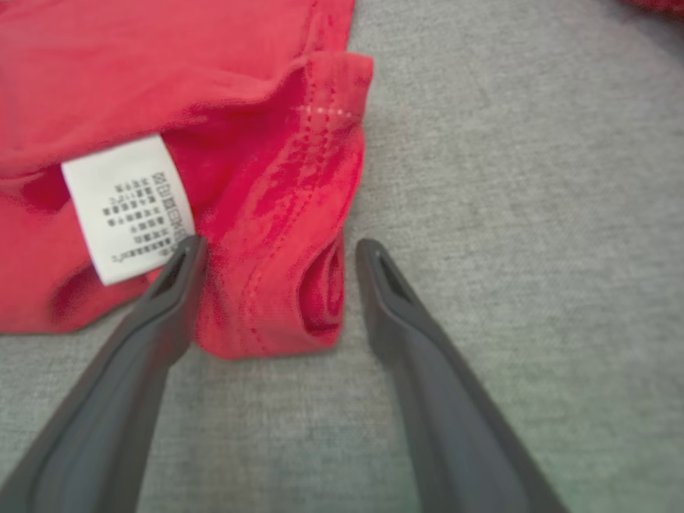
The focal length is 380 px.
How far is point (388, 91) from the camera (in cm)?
12.5
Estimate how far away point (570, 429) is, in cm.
7.1
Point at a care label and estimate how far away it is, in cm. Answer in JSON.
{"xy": [128, 206], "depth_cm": 9.4}
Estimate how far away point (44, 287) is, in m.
0.101
